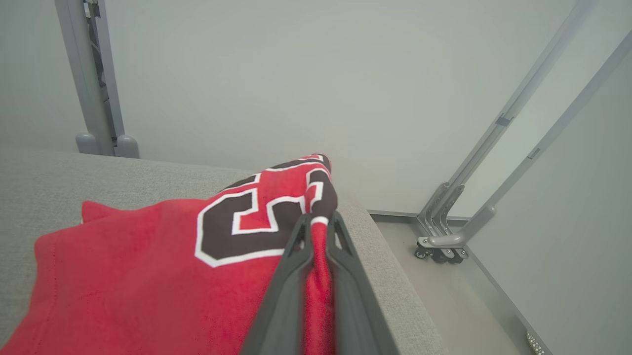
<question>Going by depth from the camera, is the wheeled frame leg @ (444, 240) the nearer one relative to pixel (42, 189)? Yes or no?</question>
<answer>No.</answer>
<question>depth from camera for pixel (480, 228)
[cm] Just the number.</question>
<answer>78.8</answer>
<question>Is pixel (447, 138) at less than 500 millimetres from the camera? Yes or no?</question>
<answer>No.</answer>
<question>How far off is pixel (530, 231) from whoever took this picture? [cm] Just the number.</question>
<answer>63.7</answer>
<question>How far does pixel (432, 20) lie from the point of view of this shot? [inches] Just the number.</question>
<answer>19.4</answer>
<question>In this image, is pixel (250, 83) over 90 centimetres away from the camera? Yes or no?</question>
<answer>No.</answer>
